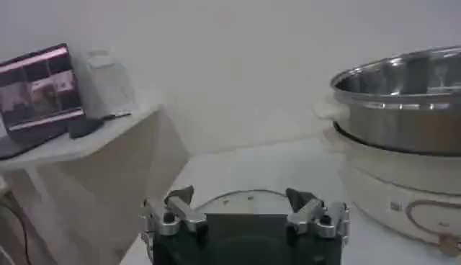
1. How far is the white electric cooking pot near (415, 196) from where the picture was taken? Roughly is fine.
approximately 314 millimetres
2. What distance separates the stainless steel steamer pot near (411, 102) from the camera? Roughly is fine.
approximately 262 millimetres
